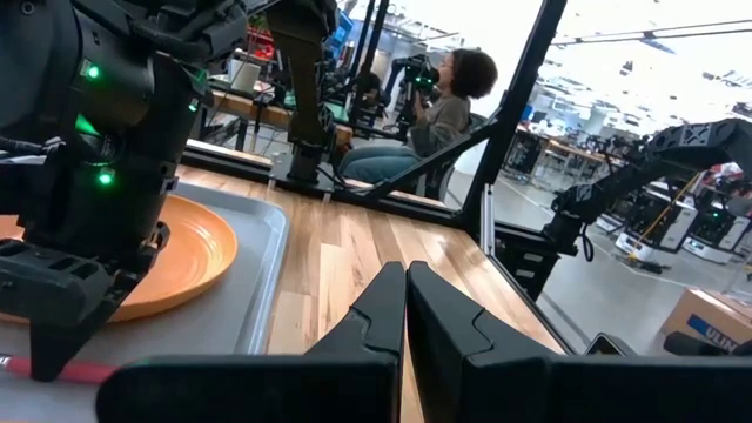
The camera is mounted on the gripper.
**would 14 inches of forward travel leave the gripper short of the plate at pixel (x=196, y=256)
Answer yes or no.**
no

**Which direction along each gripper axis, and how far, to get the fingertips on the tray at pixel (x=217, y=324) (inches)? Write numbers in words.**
six inches to the left / six inches down / eight inches forward

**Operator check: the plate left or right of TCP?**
left

